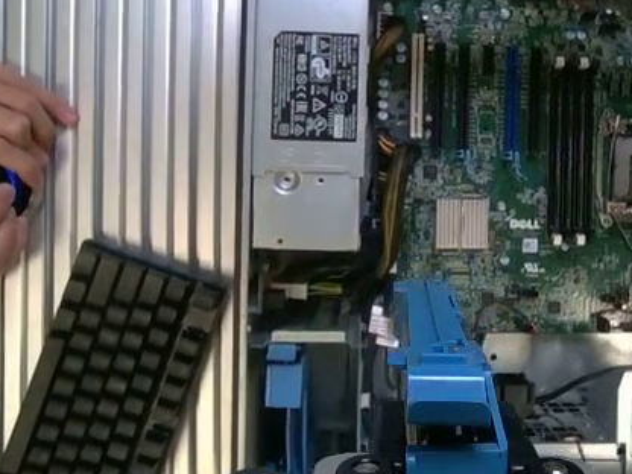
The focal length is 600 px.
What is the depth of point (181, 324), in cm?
47.8
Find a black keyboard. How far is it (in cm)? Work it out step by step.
Pixel: (134, 322)
Opposite edges: (29, 386), (172, 439)
Span in pixels = √((172 - 29)² + (439 - 386)²) = 153 px
True span ≈ 11.9 cm
Depth = focal length × true span / span in pixels = 600 × 11.9 / 153 = 46.7 cm
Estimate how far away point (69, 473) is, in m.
0.466
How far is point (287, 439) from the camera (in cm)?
38.7
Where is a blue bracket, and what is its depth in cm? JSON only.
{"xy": [451, 395], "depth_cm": 11.2}
